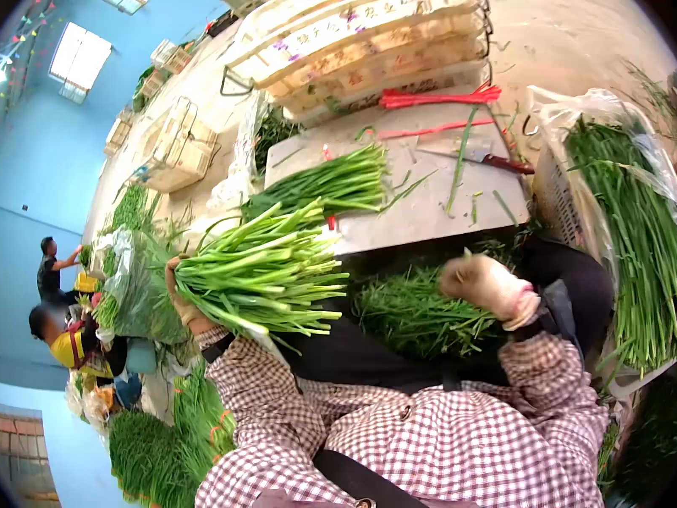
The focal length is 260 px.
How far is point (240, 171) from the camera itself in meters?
0.890

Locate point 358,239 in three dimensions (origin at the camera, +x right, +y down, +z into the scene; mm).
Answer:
(45, -33, 574)

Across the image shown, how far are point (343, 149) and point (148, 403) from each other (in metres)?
2.258

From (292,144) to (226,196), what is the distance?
1.037 ft

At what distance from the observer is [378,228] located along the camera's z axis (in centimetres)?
56.7

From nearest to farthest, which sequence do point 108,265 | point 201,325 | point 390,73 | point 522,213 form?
point 201,325 < point 522,213 < point 390,73 < point 108,265

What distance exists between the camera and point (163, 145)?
117.0cm

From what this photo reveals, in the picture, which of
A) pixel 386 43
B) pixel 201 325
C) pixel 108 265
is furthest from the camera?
pixel 108 265

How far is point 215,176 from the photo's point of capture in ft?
5.054

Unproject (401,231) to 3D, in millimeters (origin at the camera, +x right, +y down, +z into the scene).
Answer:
(133, -48, 542)

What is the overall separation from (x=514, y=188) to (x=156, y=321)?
1500 mm

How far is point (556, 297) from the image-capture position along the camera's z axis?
0.724 feet

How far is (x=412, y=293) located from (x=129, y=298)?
1.217 m

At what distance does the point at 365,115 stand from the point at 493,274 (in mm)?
599

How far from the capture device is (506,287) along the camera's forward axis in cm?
27.7

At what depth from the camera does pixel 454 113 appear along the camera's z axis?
55.5 centimetres

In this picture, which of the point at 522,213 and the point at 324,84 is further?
the point at 324,84

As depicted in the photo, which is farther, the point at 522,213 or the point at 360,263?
the point at 360,263

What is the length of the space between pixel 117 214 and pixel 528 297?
3.238 m

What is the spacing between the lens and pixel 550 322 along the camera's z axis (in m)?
0.227

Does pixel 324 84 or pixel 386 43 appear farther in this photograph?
pixel 324 84

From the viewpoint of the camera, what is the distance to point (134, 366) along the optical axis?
1487mm

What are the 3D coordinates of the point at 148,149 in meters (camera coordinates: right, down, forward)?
(-1.496, -0.838, 1.529)
